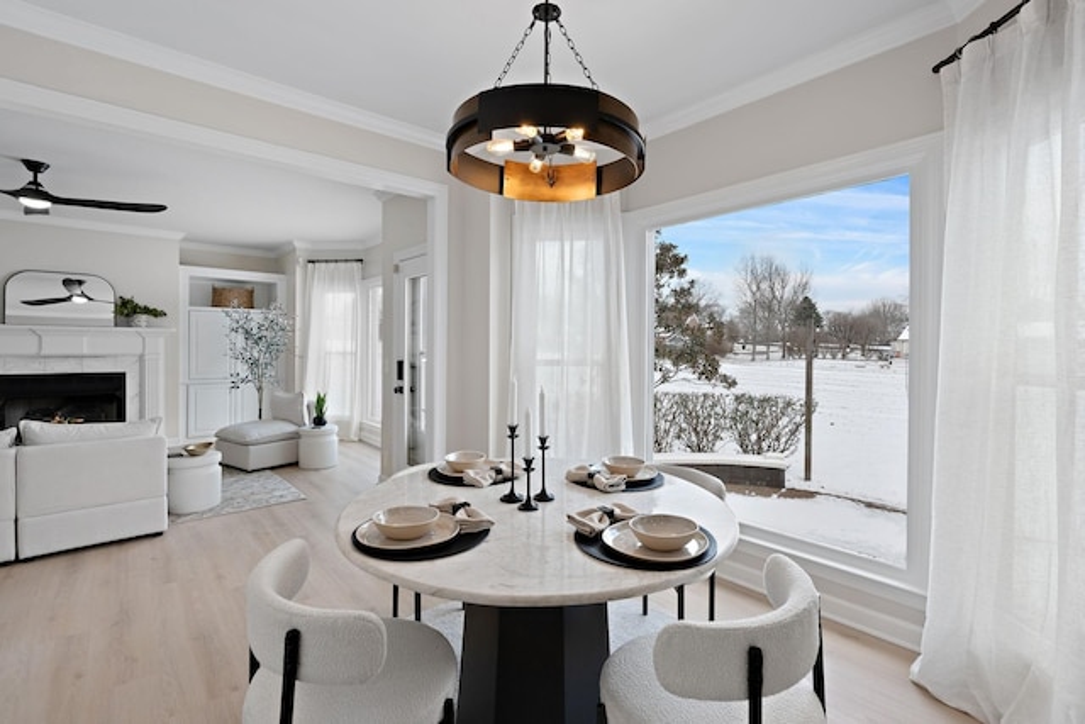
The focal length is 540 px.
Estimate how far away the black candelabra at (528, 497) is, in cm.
171.6
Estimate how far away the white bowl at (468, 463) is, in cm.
213.4
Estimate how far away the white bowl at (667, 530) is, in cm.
144.2
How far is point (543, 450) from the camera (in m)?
1.829
